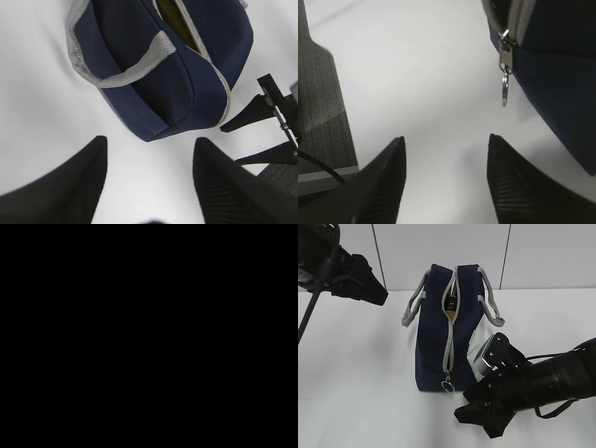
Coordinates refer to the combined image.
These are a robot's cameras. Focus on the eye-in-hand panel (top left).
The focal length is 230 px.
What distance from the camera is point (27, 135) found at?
26.4 cm

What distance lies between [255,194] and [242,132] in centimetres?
29.8

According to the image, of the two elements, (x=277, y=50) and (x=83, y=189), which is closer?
(x=83, y=189)

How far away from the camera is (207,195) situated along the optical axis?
99 millimetres

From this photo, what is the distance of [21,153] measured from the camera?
260 millimetres

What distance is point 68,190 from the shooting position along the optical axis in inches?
2.66

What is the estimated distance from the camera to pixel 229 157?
9.6cm

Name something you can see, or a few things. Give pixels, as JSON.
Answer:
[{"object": "bag", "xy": [158, 70]}]

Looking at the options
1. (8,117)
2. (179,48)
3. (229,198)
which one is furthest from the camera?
(8,117)

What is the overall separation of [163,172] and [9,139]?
19.1 cm

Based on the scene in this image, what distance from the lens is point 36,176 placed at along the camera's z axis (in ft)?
0.855

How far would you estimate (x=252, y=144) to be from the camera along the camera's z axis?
1.133 feet

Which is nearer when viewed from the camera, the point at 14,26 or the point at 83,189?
the point at 83,189

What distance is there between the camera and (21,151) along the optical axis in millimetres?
260

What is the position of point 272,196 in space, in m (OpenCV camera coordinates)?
(0.037, 0.027, 0.069)

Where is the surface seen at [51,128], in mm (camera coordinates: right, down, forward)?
(-115, 28, 271)

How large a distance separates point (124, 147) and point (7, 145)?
0.440 ft

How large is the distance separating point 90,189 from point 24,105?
8.61 inches
